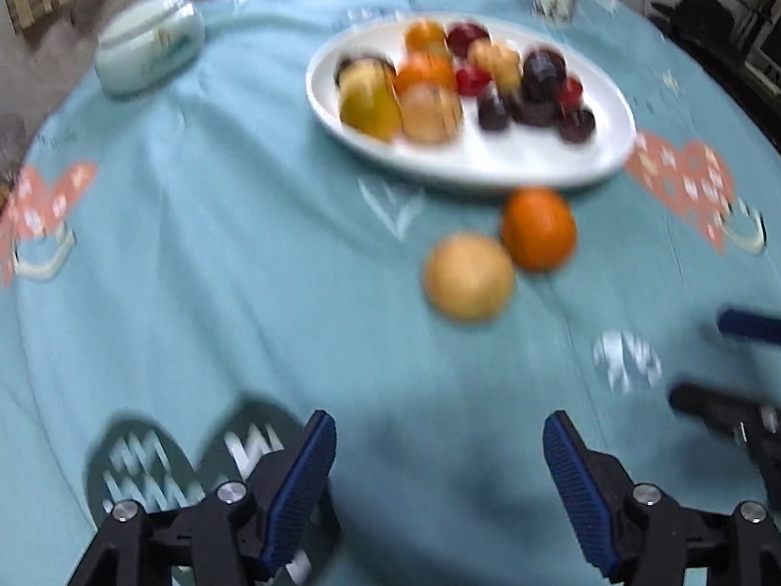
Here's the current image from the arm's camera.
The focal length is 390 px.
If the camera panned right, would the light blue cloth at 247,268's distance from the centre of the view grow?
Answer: yes
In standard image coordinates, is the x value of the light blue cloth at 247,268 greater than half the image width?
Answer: no
